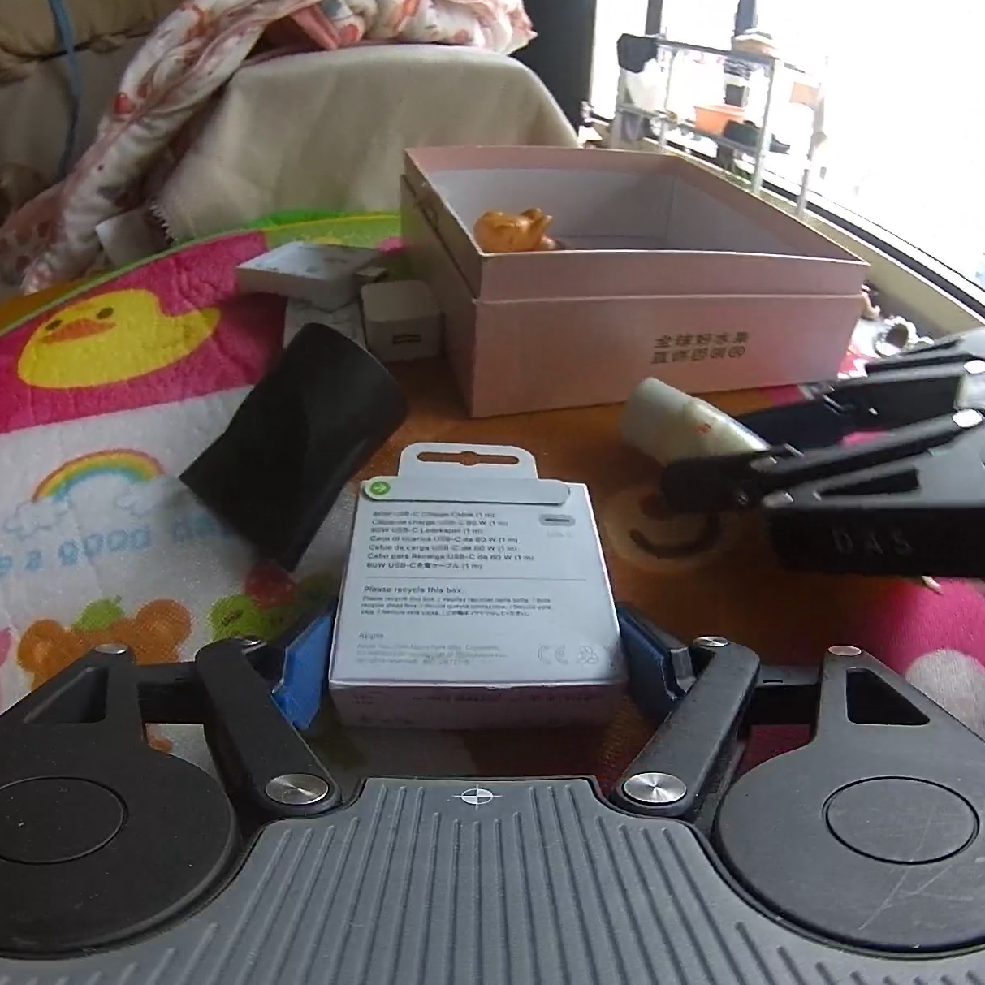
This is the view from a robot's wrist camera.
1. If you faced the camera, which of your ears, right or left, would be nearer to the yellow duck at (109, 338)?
Right
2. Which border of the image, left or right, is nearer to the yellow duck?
Left
